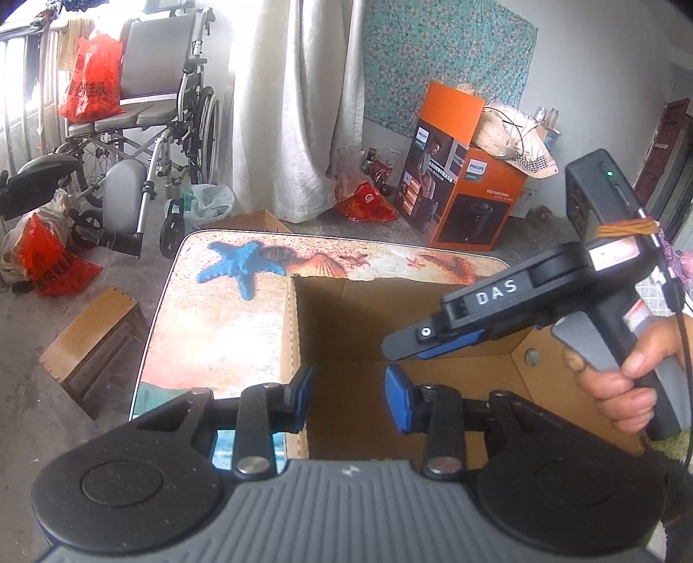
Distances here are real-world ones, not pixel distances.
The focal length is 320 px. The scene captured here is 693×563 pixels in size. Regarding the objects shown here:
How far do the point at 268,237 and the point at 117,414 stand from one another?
64.2cm

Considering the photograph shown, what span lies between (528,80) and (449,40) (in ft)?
2.234

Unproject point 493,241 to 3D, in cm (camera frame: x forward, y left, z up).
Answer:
(160.8, -76.9, 29.1)

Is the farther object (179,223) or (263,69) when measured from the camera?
(179,223)

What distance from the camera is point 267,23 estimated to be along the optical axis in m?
0.756

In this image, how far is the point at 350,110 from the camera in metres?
1.138

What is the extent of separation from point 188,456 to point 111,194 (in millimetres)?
986

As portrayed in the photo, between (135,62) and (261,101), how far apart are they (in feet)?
2.557

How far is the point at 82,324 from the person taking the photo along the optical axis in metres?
0.586

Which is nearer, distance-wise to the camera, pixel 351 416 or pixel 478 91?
pixel 351 416

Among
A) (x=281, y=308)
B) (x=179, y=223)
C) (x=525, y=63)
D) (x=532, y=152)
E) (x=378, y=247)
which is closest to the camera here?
(x=281, y=308)

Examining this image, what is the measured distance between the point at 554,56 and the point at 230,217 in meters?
2.431

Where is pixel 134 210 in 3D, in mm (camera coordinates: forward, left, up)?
(740, 604, 239)

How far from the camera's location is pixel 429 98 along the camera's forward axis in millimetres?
1352

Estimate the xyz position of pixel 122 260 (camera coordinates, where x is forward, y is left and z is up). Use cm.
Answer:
(102.6, 88.3, 13.6)

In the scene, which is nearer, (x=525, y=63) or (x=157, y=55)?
(x=157, y=55)

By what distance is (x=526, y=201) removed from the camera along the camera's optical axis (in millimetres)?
2094

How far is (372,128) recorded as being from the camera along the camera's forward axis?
1.756 metres

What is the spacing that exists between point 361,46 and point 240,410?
1250 millimetres

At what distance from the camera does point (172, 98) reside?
3.680ft

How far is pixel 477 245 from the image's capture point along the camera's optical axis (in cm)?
159.0

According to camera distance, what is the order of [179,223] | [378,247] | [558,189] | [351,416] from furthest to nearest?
[558,189] → [179,223] → [378,247] → [351,416]

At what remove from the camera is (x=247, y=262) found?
0.430 m
